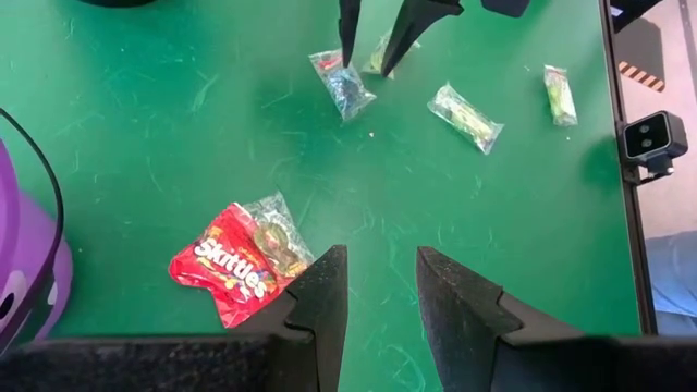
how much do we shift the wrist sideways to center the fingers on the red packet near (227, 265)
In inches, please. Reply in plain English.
Relative to the jaws, the side-to-side position of the red packet near (227, 265) is 3.8 in to the left.
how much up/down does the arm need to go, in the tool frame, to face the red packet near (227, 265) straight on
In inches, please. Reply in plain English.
In the eye-in-hand camera, the up/down gap between the gripper's aim and the red packet near (227, 265) is 2.7 in down.
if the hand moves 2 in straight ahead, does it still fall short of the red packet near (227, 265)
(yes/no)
Yes.
